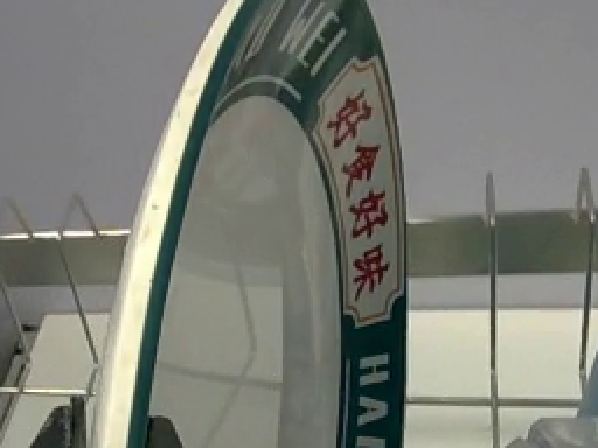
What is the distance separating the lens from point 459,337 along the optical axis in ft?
2.531

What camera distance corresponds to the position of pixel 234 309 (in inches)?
7.99

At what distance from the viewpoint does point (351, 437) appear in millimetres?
268

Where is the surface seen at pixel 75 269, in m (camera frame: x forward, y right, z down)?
(0.369, -0.092, 0.018)

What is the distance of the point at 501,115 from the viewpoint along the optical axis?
663 mm

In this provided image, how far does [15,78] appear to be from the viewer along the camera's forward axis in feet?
2.218

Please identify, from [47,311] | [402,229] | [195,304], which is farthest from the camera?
[47,311]

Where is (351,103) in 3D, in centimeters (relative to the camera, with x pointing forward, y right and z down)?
(23.3, 1.2, -2.9)

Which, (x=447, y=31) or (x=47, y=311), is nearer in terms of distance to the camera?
(x=447, y=31)

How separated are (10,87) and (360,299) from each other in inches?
19.43

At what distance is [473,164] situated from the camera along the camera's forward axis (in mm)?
695

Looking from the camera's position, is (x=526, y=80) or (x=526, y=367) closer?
(x=526, y=80)

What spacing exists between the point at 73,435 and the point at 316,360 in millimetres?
131

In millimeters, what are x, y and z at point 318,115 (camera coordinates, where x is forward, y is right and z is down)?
(225, 4, -25)

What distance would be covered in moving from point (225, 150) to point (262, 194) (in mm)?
24

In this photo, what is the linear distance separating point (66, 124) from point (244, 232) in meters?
0.531

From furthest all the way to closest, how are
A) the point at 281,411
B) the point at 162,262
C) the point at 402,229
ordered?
the point at 402,229 > the point at 281,411 > the point at 162,262

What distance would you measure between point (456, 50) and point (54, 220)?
0.357 metres

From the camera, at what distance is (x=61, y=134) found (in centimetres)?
70.9

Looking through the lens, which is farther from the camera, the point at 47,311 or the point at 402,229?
the point at 47,311

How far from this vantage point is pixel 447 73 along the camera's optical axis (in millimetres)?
645

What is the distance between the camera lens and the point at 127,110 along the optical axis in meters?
0.688

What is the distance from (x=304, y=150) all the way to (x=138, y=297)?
122 mm
